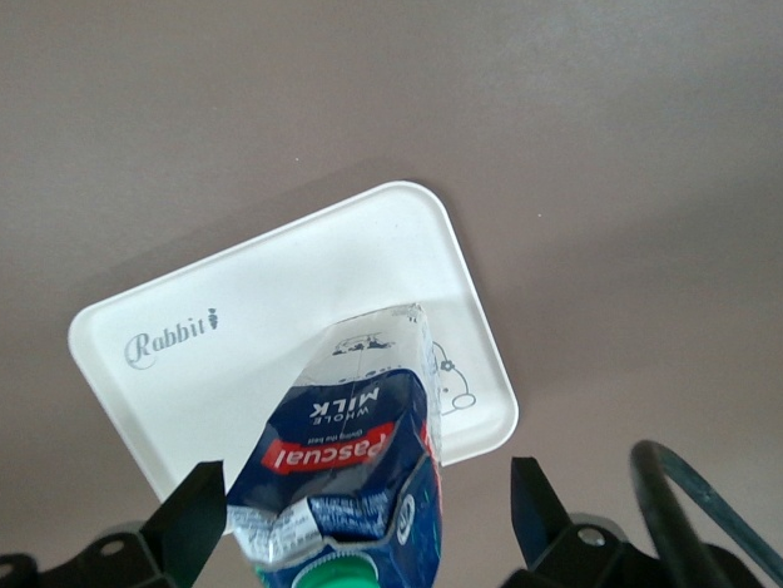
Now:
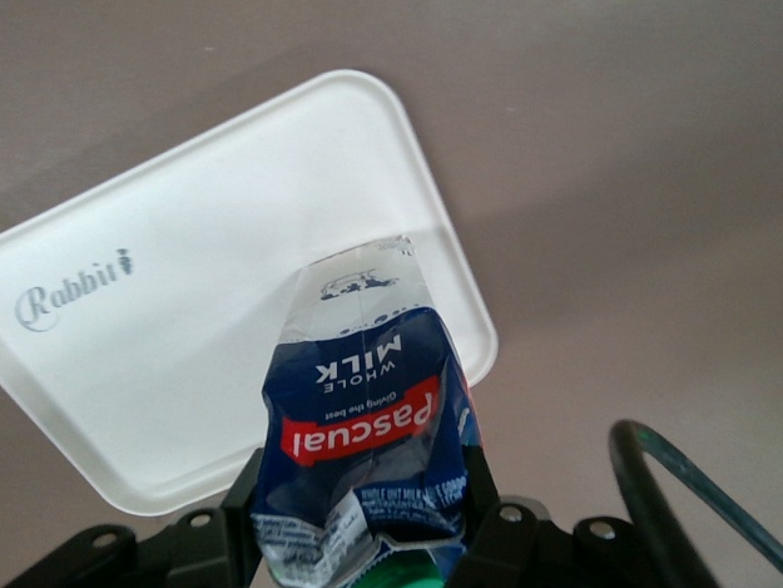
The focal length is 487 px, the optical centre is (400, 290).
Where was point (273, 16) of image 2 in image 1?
[348, 138]
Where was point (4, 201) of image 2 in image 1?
[130, 265]
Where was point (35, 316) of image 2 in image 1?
[139, 356]
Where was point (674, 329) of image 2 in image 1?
[688, 414]
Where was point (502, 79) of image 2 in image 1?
[532, 191]
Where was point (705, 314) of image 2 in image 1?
[719, 403]
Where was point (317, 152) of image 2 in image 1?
[374, 243]
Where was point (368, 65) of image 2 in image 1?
[421, 176]
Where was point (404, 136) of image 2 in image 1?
[446, 233]
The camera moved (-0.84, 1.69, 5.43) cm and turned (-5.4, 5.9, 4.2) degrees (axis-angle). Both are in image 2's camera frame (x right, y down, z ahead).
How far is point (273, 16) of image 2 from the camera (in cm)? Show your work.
Same point in image 1: (348, 138)
Lens distortion: small
With the camera's turn undone = (348, 138) rotated by (5.4, -5.9, -4.2) degrees = (280, 89)
Parallax in y = 89 - 16 = 73 px
Pixels from centre = 89 - 290 = -201 px
Depth = (focal length * move down - pixels from centre * move ahead) / parallax = (487 * 1.69 - (-201) * 5.43) / 73 = (823.03 - (-1091.43)) / 73 = 1914.46 / 73 = 26.2 cm
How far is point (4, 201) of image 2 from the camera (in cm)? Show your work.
Same point in image 1: (130, 265)
Lens distortion: small
With the camera's turn undone = (130, 265) rotated by (5.4, -5.9, -4.2) degrees = (55, 239)
Parallax in x = 55 - 4 = 51 px
Pixels from centre = 55 - 400 = -345 px
Depth = (focal length * move right - pixels from centre * move ahead) / parallax = (487 * (-0.84) - (-345) * 5.43) / 51 = (-409.08 - (-1873.35)) / 51 = 1464.27 / 51 = 28.7 cm
